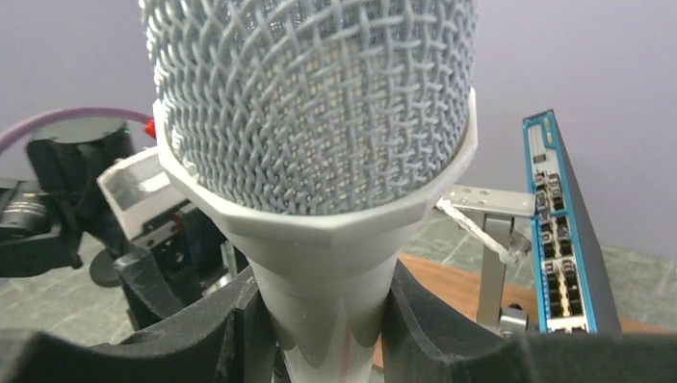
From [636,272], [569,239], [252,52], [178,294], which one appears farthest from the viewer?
[636,272]

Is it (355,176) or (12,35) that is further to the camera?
(12,35)

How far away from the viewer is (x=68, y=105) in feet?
2.85

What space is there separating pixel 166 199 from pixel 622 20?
2.002 feet

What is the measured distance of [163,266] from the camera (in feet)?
0.99

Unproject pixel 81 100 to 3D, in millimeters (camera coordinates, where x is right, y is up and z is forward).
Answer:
(-544, 192, 893)

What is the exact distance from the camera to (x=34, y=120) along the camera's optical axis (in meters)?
0.32

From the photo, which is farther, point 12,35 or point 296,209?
point 12,35

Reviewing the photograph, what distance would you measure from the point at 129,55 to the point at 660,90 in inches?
40.32

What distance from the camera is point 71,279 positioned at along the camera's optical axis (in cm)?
78.2

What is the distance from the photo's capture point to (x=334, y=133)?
0.06m

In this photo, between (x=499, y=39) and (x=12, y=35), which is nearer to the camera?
(x=499, y=39)

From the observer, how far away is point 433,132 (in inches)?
2.56

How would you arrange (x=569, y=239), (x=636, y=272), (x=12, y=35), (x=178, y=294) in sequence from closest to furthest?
(x=178, y=294) < (x=569, y=239) < (x=636, y=272) < (x=12, y=35)

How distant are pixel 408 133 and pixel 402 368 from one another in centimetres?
4.6

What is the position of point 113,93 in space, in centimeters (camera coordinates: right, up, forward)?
(-50.9, 22.0, 95.4)

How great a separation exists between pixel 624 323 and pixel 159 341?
2.478 feet

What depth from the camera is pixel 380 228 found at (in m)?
0.07

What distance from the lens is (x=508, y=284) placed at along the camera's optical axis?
0.69 metres

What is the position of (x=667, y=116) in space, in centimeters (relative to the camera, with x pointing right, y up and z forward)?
(47.4, 10.7, 59.1)

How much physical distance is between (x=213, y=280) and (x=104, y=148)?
138mm

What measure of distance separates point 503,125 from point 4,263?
2.272 ft

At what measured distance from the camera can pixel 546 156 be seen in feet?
1.69
